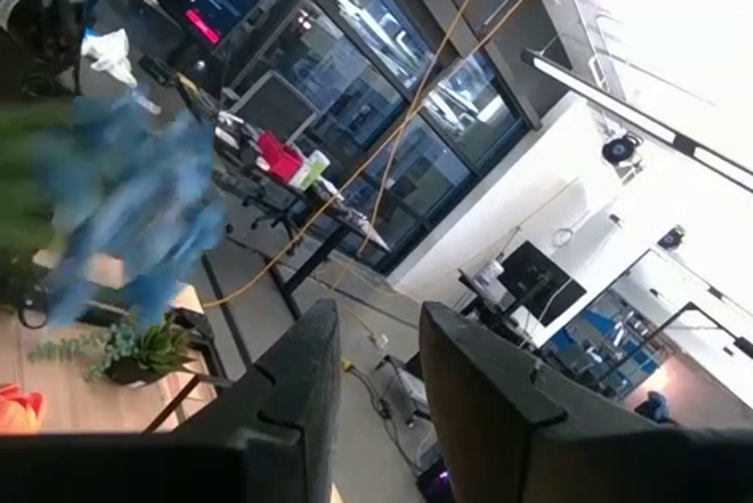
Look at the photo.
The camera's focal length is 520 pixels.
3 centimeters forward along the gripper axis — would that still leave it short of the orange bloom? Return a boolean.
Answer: True
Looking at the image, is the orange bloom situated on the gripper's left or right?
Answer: Left
